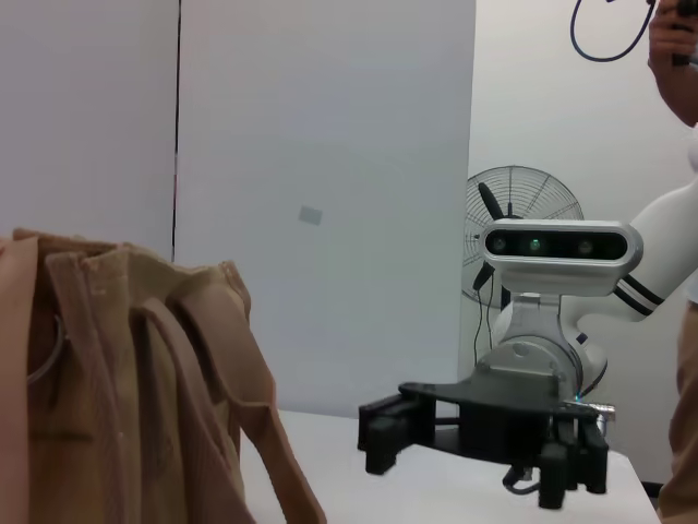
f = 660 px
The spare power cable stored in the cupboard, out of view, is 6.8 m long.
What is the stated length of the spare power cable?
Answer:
The spare power cable is stated to be 6.8 m long.
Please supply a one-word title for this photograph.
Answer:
Robotics
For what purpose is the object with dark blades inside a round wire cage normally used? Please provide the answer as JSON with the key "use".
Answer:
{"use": "circulating air"}
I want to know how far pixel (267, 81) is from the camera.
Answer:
Looks like 0.92 m.
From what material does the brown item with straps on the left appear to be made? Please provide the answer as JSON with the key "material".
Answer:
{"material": "fabric"}
